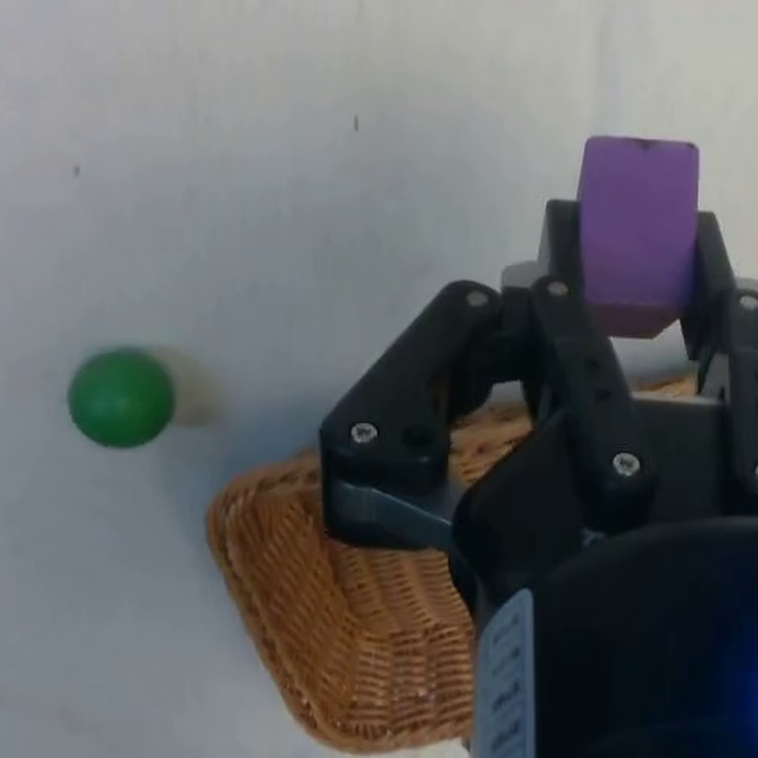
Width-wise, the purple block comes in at 25 mm.
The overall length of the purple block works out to 43 mm.
